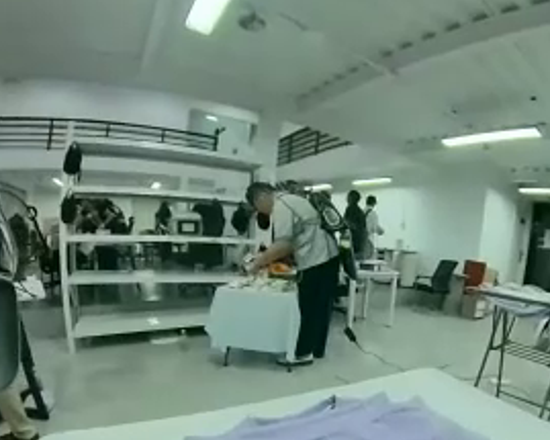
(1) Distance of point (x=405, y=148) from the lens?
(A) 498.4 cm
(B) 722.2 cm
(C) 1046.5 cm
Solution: (A) 498.4 cm
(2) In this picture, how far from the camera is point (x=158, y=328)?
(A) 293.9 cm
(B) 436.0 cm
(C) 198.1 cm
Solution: (A) 293.9 cm
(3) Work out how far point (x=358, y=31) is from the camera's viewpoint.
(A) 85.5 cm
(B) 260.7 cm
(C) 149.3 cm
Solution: (B) 260.7 cm
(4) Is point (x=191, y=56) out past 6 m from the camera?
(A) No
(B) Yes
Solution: (A) No
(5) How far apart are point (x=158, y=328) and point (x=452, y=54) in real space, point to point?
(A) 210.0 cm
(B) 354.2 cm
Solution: (B) 354.2 cm
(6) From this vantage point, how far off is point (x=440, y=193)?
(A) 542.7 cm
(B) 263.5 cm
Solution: (A) 542.7 cm
